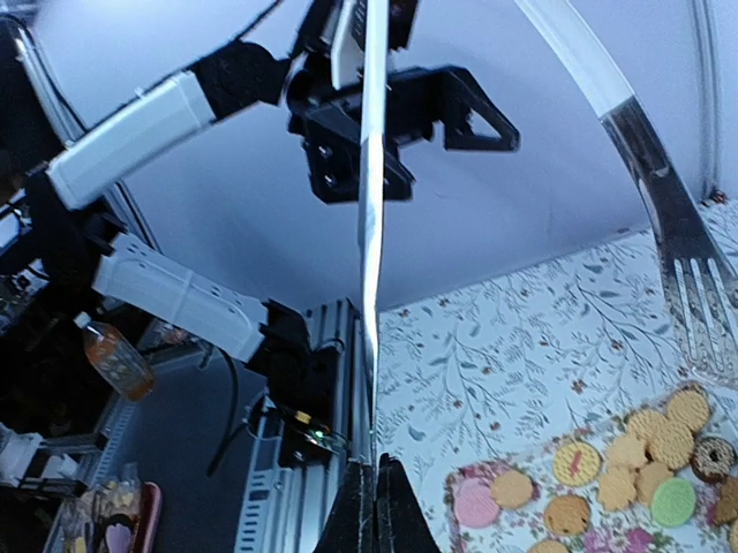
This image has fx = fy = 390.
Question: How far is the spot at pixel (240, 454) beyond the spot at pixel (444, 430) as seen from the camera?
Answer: roughly 7.0 cm

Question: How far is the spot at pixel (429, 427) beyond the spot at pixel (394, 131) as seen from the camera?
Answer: roughly 14.5 cm

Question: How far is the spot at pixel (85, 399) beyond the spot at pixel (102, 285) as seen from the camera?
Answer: roughly 206.0 cm

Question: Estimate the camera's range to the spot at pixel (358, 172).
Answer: roughly 24.3 cm

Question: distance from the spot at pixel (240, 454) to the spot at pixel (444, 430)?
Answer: roughly 28.0 cm

